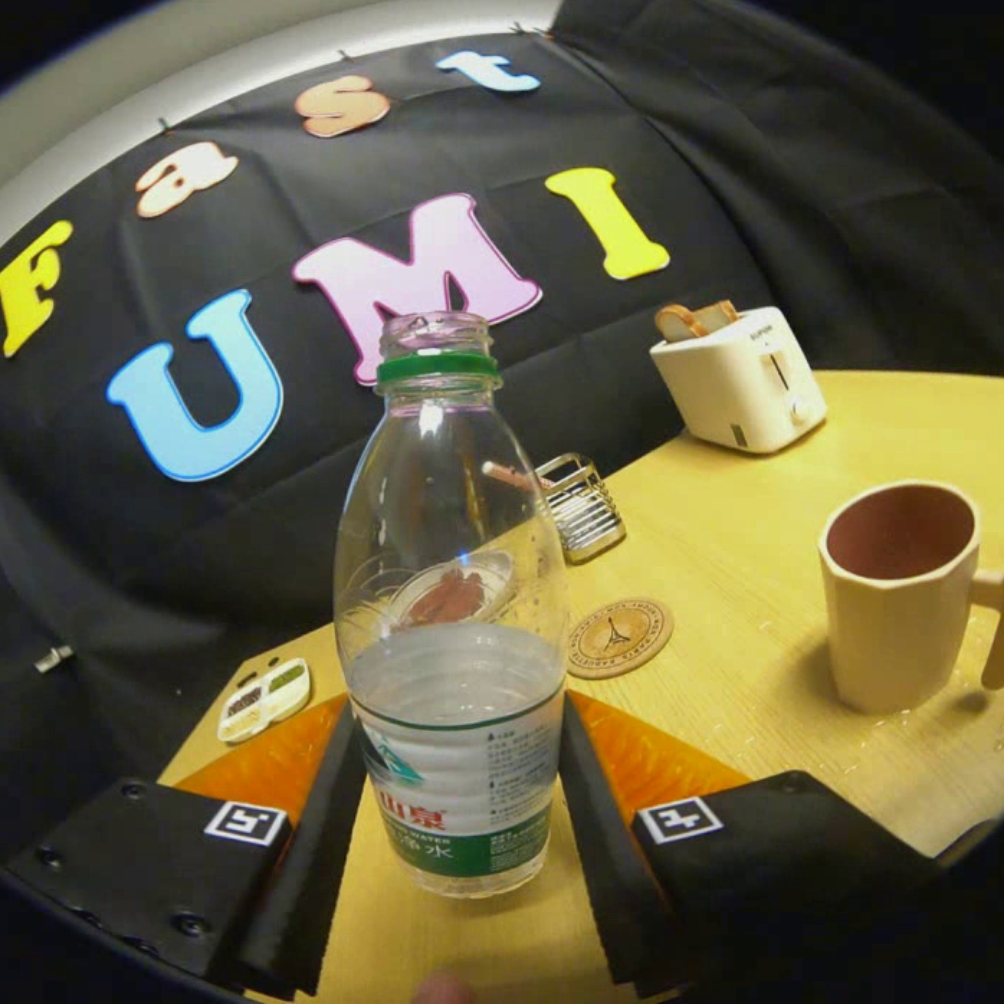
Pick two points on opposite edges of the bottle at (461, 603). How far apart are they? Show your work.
Real size ≈ 5.5 cm
Edge pixels: (336, 610), (564, 599)
Size in pixels = √((564 − 336)² + (610 − 599)²) = 228 px
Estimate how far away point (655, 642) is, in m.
0.325
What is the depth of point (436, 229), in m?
0.680
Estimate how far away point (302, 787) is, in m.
0.084
